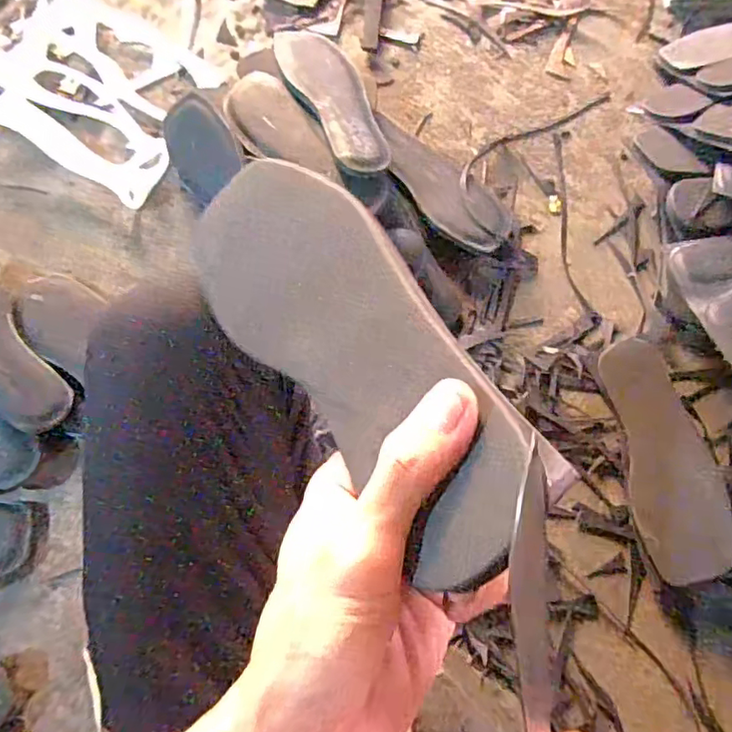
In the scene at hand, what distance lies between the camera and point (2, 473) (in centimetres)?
64.1

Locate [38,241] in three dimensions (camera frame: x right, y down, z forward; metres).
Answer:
(-0.400, -0.153, 0.746)

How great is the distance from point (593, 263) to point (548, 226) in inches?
2.88

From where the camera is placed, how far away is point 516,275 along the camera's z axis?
69.9cm

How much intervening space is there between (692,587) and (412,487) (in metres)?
0.571

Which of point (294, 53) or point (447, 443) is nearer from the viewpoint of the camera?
point (447, 443)

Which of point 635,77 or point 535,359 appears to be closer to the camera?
point 535,359

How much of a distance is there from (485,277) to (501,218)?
0.077 metres

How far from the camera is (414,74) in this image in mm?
788

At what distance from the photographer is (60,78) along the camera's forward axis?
0.808 metres

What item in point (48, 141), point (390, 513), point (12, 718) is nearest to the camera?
point (390, 513)

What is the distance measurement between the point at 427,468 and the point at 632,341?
0.560m

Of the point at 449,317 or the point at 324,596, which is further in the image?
the point at 449,317

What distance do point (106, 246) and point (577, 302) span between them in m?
0.576

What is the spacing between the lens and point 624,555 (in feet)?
2.051

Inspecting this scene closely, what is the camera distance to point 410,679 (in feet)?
0.753

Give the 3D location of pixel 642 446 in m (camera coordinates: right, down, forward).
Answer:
(0.312, 0.090, 0.660)

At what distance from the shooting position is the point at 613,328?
0.687 m

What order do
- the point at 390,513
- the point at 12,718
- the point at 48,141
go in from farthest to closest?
the point at 48,141 > the point at 12,718 > the point at 390,513

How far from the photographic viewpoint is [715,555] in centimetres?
62.2

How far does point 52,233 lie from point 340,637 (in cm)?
71.4

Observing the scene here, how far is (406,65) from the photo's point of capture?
2.602 feet

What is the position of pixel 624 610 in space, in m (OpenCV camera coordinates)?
(0.269, 0.253, 0.614)
